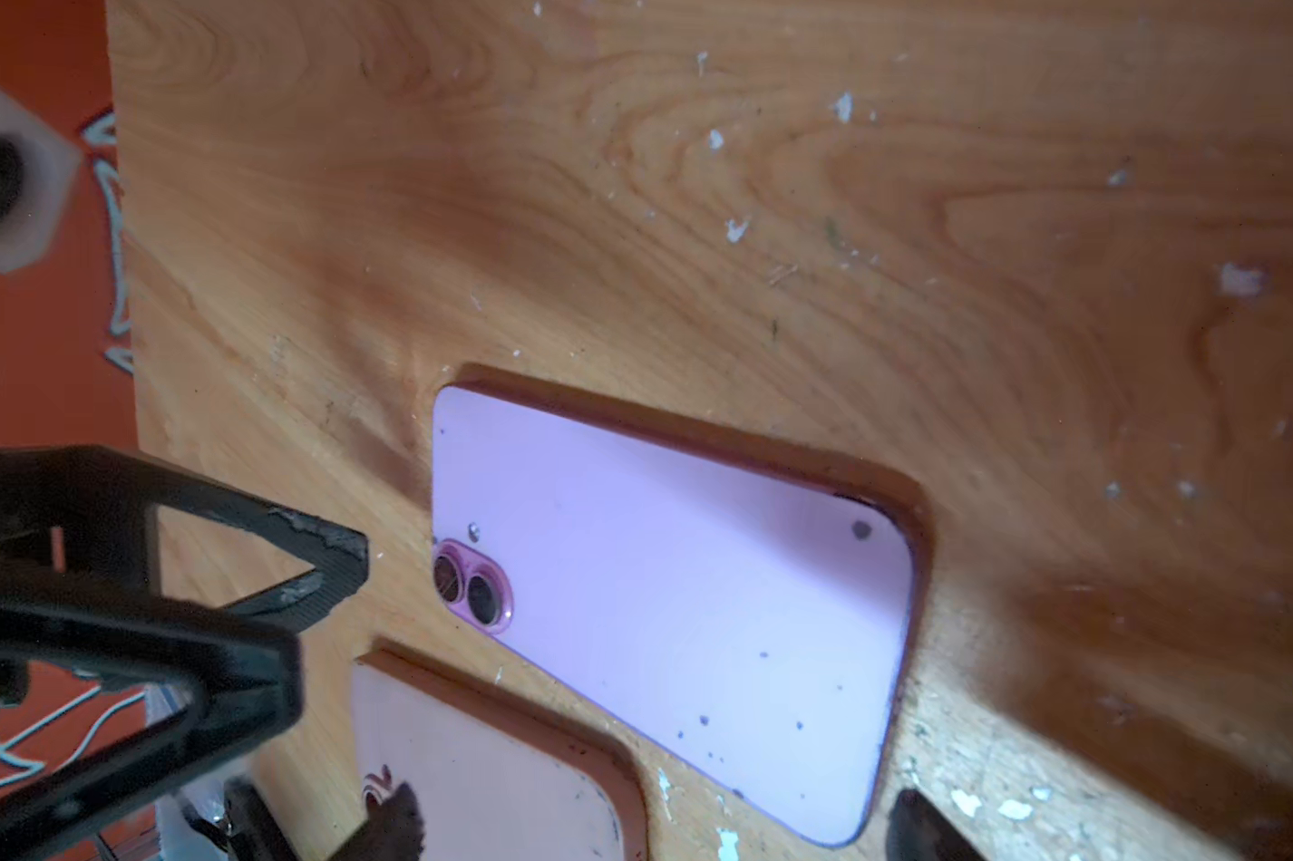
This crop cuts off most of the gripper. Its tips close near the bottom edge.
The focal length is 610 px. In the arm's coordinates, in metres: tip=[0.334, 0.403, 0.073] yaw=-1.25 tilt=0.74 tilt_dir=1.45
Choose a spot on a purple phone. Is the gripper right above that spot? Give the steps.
Purple phone: at (695, 585)
Going straight down, the gripper lands at: (783, 701)
Gap right in the image ≈ -0.022 m
Gap up in the image ≈ 0.019 m
Image right, in the arm's axes = (cos(yaw), sin(yaw)) = (cos(-1.25), sin(-1.25)) = (0.315, -0.949)
Image up, in the arm's axes = (-sin(yaw), cos(yaw)) = (0.949, 0.315)
Move = gap right * image right + gap up * image up = -0.022 * (0.315, -0.949) + 0.019 * (0.949, 0.315) = (0.011, 0.027) m
New position = tip + move = (0.334, 0.403) + (0.011, 0.027) = (0.345, 0.430) m
Distance to move = sqrt(0.011^2 + 0.027^2) = 0.029 m
Lined up (within 0.02 m)? 0.029 >= 0.02, so no
